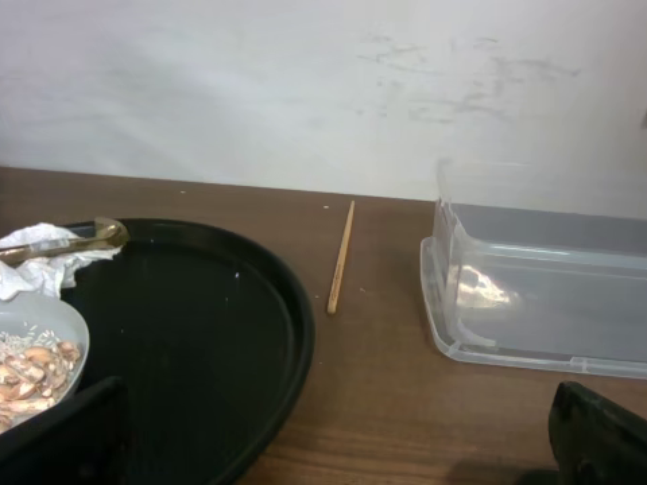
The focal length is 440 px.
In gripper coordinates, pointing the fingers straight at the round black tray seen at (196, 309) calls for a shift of 128mm to the left and 143mm down.
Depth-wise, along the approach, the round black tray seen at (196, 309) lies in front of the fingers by 252mm.
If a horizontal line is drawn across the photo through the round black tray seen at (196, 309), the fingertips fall below it.
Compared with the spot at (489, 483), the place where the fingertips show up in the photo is higher.
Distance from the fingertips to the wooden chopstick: 446mm.
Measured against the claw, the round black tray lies left.
